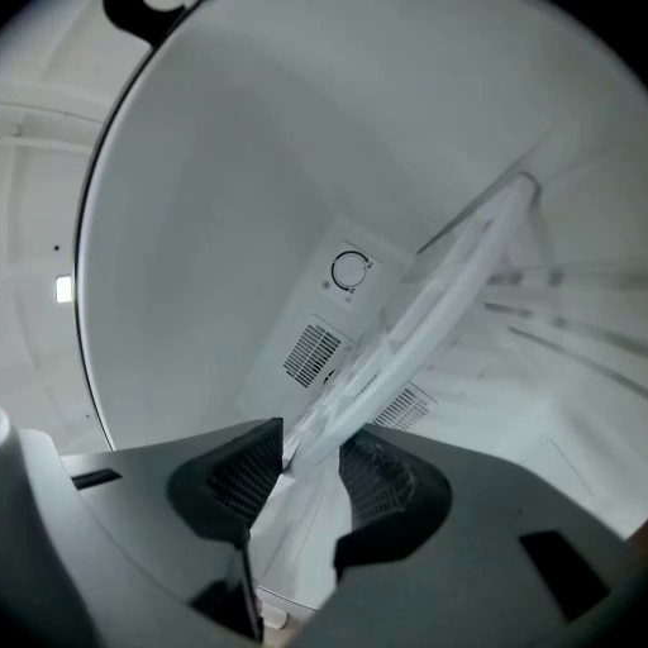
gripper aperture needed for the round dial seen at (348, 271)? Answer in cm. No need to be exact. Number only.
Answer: 4
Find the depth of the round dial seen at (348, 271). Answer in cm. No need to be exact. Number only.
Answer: 20
